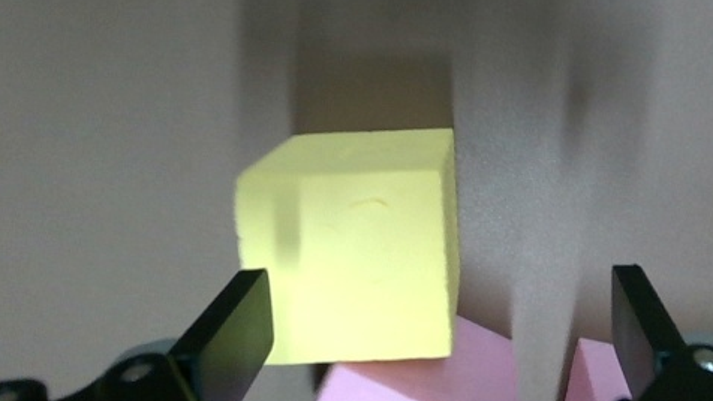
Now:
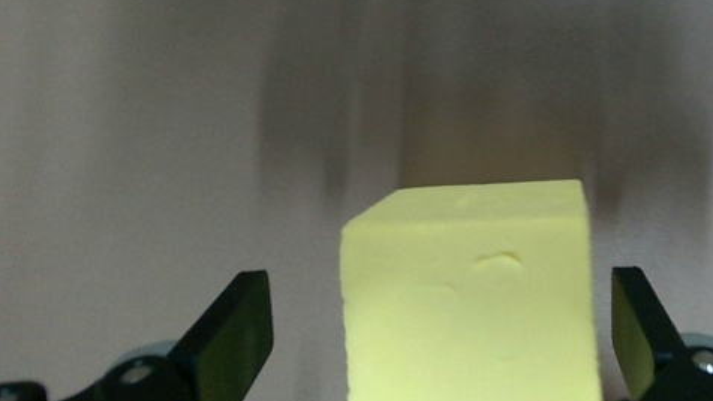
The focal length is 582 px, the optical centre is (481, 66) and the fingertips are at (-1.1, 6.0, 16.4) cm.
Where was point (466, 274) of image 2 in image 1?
[342, 217]
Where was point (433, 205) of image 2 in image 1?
[320, 155]
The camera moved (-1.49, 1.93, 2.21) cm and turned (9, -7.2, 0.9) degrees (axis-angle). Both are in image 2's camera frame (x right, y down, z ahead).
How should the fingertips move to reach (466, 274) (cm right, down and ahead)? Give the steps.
In image 1: (342, 217)
Lens distortion: small
With the camera's turn undone = (342, 217) rotated by (-9, 7.2, -0.9) degrees = (415, 317)
Parallax in x = 415 - 466 = -51 px
Pixels from centre = 415 - 481 = -66 px
Depth = (focal length * move right - pixels from centre * move ahead) / parallax = (582 * (-1.49) - (-66) * 2.21) / (-51) = (-867.18 - (-145.86)) / (-51) = -721.32 / (-51) = 14.1 cm
Right of the camera = (x - centre x) * depth / focal length = (466 - 481) * 14.1 / 582 = -0.4 cm
Down from the camera = (y - centre y) * depth / focal length = (274 - 66) * 14.1 / 582 = 5.0 cm
Offset = (right, down, depth) - fingertips = (-0.4, 5.0, 14.1) - (-1.1, 6.0, 16.4) = (0.7, -1.0, -2.3) cm
Between the fingers? maybe
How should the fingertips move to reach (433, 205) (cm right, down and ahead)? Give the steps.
In image 1: (320, 155)
Lens distortion: small
With the camera's turn undone = (320, 155) rotated by (-9, 7.2, -0.9) degrees = (394, 250)
Parallax in y = 250 - 205 = 45 px
Pixels from centre = 250 - 66 = 184 px
Depth = (focal length * move down - pixels from centre * move ahead) / parallax = (582 * 1.93 - 184 * 2.21) / 45 = (1123.26 - 406.64) / 45 = 716.62 / 45 = 15.9 cm
Right of the camera = (x - centre x) * depth / focal length = (433 - 481) * 15.9 / 582 = -1.3 cm
Down from the camera = (y - centre y) * depth / focal length = (205 - 66) * 15.9 / 582 = 3.8 cm
Offset = (right, down, depth) - fingertips = (-1.3, 3.8, 15.9) - (-1.1, 6.0, 16.4) = (-0.2, -2.2, -0.5) cm
Between the fingers? no
